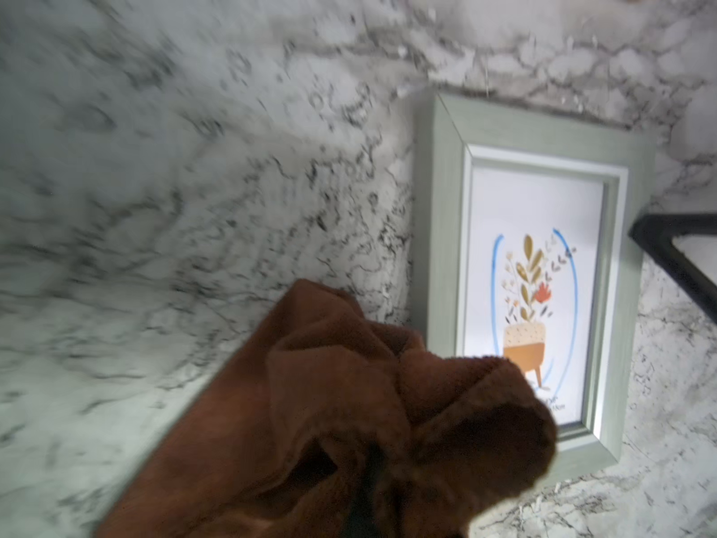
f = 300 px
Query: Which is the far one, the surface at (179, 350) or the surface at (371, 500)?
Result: The surface at (179, 350), by depth.
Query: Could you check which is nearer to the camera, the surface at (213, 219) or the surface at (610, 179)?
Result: I'd say the surface at (213, 219).
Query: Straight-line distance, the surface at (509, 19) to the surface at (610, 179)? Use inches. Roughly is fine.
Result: Roughly 4 inches.
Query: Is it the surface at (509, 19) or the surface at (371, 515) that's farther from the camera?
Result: The surface at (509, 19).
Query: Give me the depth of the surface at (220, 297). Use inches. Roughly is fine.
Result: Close to 5 inches.
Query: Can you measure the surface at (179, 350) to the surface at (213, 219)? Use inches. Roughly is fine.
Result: Straight line: 2 inches.
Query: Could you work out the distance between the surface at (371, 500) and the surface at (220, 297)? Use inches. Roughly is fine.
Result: It's about 4 inches.
